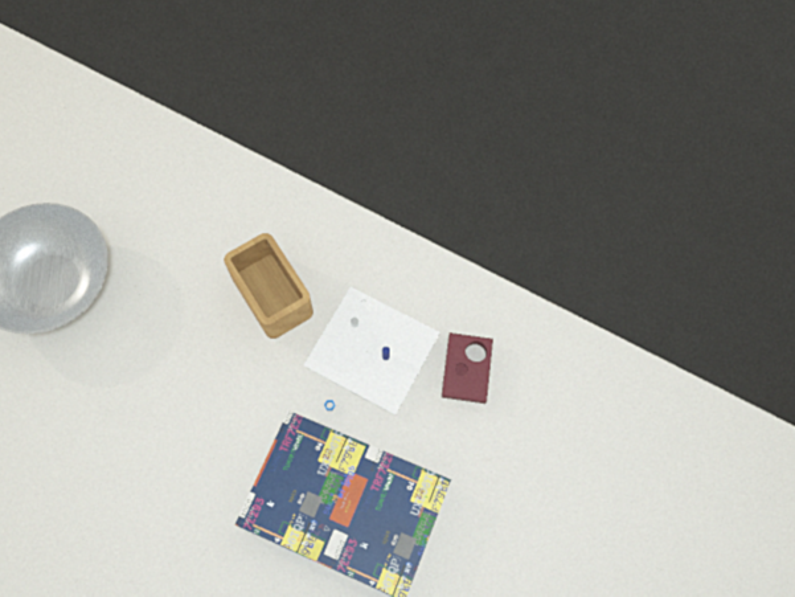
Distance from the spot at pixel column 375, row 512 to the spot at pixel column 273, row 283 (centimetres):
32.4 centimetres
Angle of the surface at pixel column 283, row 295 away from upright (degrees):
90°
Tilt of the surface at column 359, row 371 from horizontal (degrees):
0°
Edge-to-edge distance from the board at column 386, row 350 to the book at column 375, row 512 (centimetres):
4.9 centimetres
